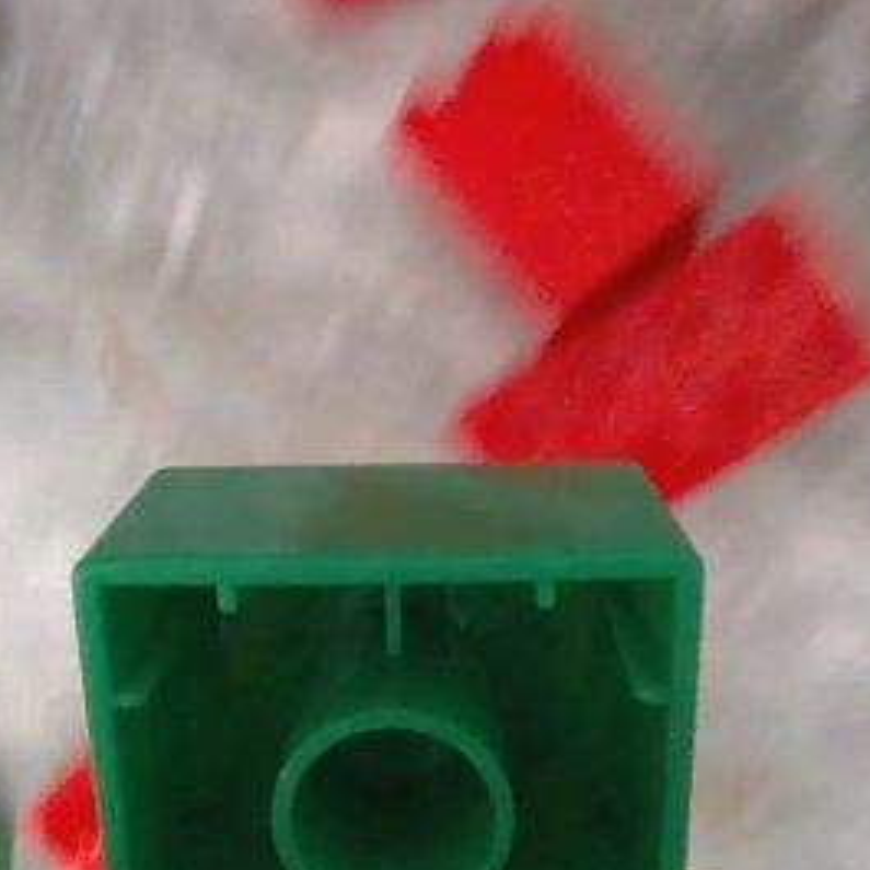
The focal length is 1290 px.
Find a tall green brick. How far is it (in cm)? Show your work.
Location: (392, 694)
Edges: (109, 860), (684, 860)
Size in the image = 684 − 109 = 575 px
True size ≈ 3.1 cm
Distance from the camera = focal length × true size / size in the image = 1290 × 3.1 / 575 = 7.0 cm
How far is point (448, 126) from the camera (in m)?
0.194
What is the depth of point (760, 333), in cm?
19.4
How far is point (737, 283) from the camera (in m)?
0.194
